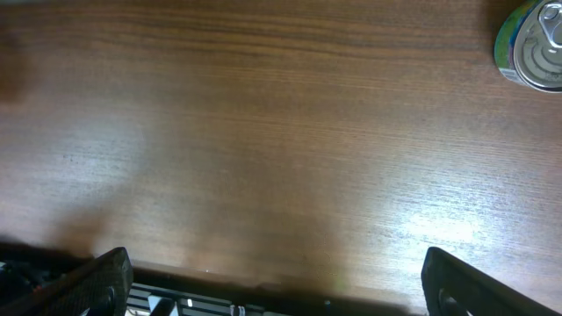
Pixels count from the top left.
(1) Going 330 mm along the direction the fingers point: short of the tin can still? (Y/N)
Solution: N
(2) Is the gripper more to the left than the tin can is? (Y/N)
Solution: Y
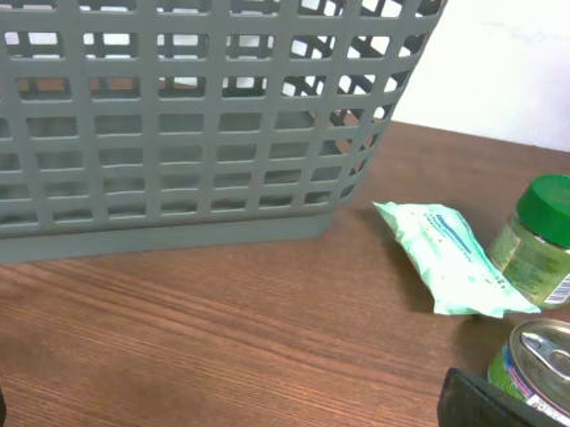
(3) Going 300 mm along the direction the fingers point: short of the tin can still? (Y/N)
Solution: N
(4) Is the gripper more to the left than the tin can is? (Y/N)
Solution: Y
